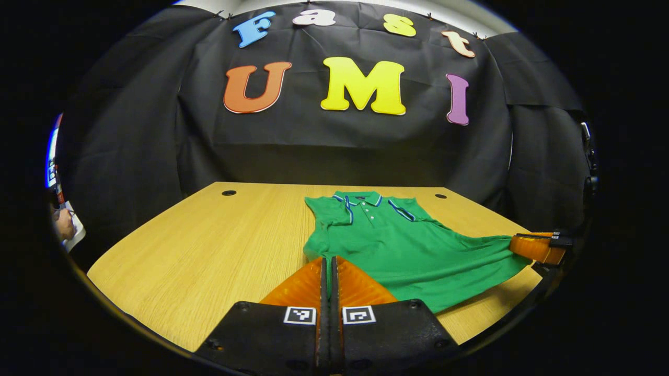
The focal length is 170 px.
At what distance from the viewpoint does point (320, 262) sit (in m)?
0.13

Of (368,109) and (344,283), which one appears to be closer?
(344,283)

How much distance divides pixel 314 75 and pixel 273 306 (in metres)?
0.80

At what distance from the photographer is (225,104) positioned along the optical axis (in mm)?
542

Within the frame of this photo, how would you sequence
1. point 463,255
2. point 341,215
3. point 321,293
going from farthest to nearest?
point 341,215 > point 463,255 > point 321,293

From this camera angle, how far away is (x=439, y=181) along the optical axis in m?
0.69

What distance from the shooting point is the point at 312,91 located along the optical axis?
22.57 inches

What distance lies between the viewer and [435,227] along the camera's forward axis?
34.7 cm

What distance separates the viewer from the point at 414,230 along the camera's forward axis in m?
0.35

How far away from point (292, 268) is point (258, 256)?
70 millimetres

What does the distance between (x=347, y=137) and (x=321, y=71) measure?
0.37 m

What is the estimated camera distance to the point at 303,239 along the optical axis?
31.7 cm

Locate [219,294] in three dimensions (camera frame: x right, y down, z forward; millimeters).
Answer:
(-163, 169, 153)

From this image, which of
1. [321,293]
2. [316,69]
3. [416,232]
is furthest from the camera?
[316,69]

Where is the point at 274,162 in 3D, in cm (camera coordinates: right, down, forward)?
(-23.9, -13.0, 64.6)

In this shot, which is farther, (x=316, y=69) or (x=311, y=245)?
(x=316, y=69)

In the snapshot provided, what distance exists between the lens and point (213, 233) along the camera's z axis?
0.946 feet

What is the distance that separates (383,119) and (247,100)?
0.59 metres

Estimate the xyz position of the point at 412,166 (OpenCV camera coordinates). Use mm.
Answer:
(350, -120, 677)

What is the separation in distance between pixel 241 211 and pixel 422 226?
47.1 cm

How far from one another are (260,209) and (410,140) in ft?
2.09

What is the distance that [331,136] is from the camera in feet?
2.06

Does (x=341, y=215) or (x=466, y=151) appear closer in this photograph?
(x=341, y=215)
